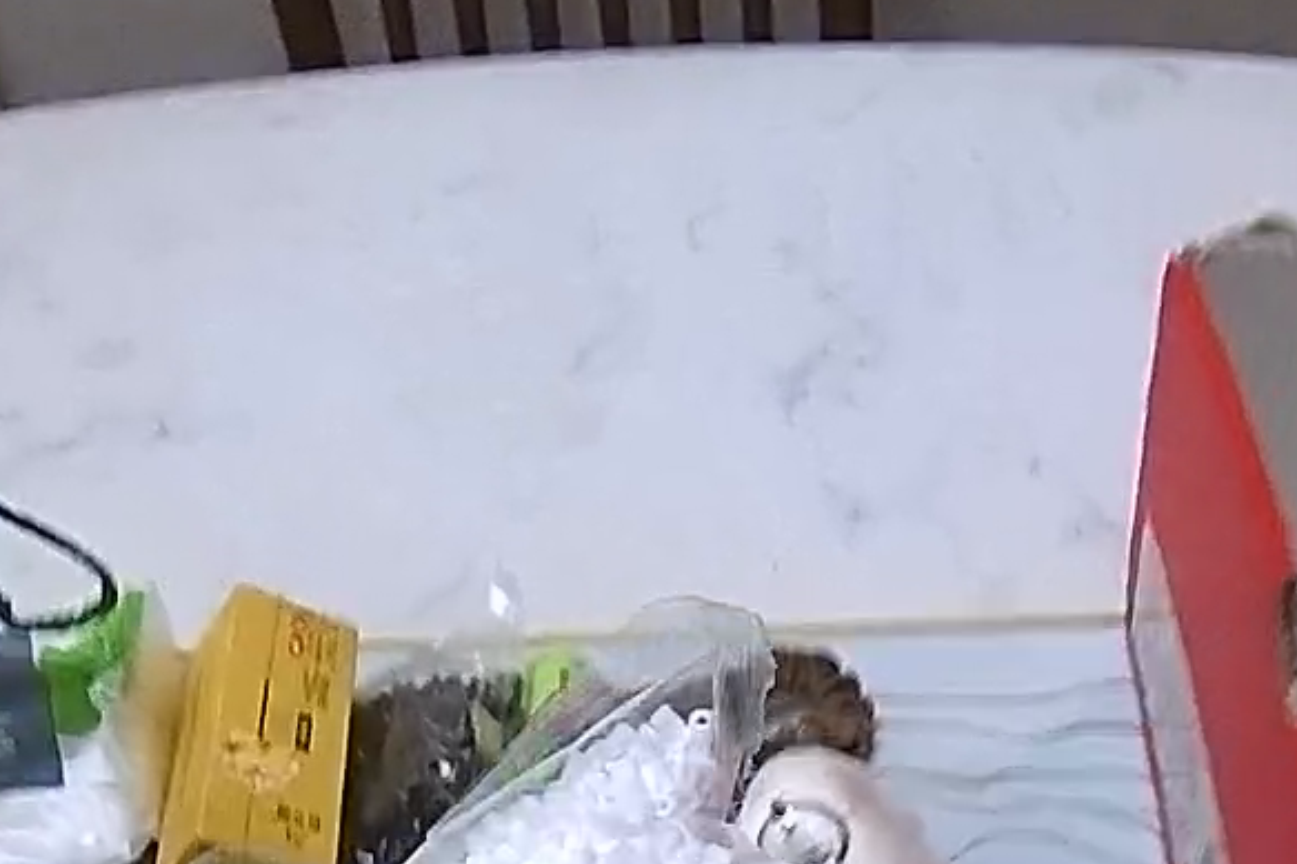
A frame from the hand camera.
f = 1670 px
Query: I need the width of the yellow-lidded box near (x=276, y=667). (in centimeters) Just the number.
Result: 3.6
